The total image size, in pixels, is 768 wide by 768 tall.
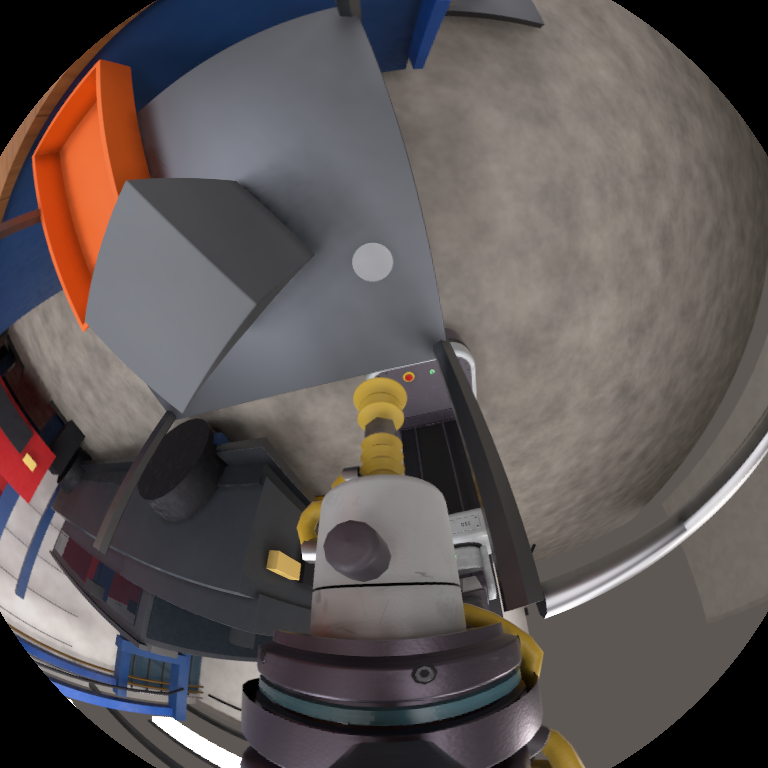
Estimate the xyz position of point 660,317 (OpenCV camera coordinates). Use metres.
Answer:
(1.975, -0.475, 1.148)

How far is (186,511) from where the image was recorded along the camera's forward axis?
1088 millimetres

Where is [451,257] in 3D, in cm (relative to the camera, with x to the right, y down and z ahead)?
(29.0, -54.3, 104.5)

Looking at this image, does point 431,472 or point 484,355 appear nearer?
point 431,472

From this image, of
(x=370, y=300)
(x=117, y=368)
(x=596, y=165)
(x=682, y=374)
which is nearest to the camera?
(x=370, y=300)

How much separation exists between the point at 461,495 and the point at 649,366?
6.481 ft

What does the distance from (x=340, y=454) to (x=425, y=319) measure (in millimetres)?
1537

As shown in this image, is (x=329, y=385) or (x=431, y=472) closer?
(x=431, y=472)

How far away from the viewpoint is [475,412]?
0.308 m

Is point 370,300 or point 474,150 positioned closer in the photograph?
point 370,300

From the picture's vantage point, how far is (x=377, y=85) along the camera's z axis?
0.661 ft

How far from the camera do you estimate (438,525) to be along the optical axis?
6.2 cm

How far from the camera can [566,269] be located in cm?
104.3

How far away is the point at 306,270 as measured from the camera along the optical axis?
0.373 m

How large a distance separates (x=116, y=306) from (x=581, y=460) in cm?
301.6

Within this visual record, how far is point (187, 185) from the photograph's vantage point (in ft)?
0.557

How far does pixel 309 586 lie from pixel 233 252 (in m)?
1.662

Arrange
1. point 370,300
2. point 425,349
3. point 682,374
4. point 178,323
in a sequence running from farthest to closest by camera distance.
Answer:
point 682,374 → point 425,349 → point 370,300 → point 178,323

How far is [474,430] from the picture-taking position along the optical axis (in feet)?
0.932

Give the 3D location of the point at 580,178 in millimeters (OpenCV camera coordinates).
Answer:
(918, -961, 752)

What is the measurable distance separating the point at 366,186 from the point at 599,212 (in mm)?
1352

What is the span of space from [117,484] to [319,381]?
2635 millimetres

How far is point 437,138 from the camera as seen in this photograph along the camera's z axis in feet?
2.391
